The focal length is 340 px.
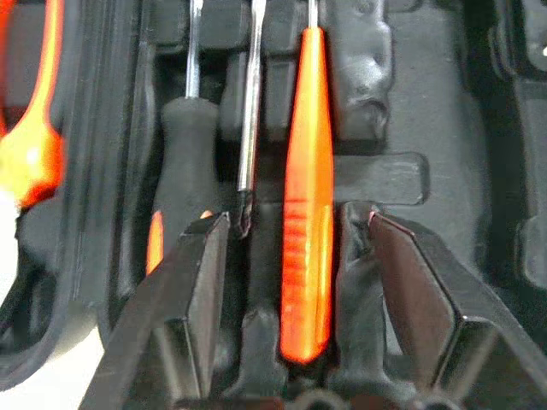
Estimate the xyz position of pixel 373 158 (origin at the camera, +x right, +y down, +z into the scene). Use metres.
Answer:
(0.035, -0.018, 0.119)

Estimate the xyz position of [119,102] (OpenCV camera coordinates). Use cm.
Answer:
(-4.9, -3.4, 10.7)

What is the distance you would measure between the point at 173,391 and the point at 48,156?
0.089 meters

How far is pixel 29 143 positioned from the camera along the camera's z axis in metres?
0.110

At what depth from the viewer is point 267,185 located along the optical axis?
11.4 centimetres

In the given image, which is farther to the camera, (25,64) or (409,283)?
(25,64)

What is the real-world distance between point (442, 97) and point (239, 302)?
101 millimetres

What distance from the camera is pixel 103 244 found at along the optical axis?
9.8 cm

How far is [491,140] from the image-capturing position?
0.363 ft

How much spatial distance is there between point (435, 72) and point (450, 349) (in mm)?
100

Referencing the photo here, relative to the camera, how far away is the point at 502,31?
10.7 centimetres

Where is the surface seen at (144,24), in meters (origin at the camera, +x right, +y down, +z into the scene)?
(-0.044, -0.064, 0.115)

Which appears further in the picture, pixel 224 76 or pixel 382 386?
pixel 224 76

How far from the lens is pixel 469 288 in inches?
2.55

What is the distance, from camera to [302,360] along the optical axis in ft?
0.316

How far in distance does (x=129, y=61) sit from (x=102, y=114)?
2.0 cm

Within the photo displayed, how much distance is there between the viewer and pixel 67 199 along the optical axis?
101 mm

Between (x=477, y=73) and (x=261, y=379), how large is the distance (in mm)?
123

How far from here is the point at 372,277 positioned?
0.319 ft

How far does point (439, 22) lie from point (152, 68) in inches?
4.15

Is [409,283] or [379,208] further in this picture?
[379,208]
